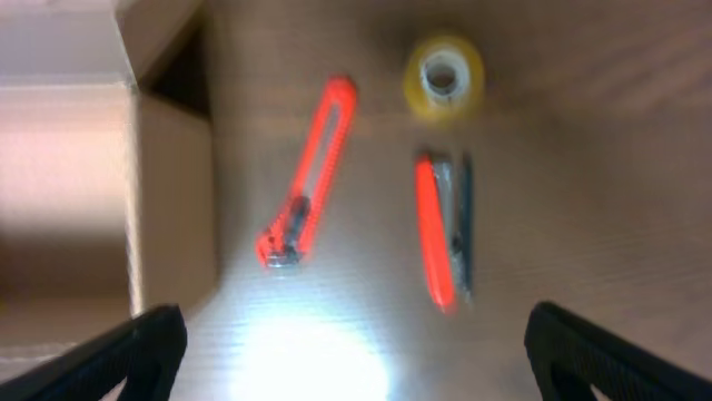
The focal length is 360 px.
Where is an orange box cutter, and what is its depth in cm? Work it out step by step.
Pixel: (285, 241)
Opposite edges: (273, 267), (354, 86)
Size in the image = sqrt((354 - 273)**2 + (267 - 86)**2) = 198 px
Physical size ~ 15.0 cm
Distance = focal length * physical size / size in the image = 360 * 15.0 / 198 = 27.3 cm
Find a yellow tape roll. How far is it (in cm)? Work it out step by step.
Pixel: (443, 81)
Opposite edges: (443, 36), (443, 121)
Size in the image = 121 - 36 = 85 px
Physical size ~ 6.0 cm
Distance = focal length * physical size / size in the image = 360 * 6.0 / 85 = 25.4 cm
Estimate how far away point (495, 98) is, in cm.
26.9
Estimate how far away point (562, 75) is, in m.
0.268
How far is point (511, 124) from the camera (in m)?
0.270
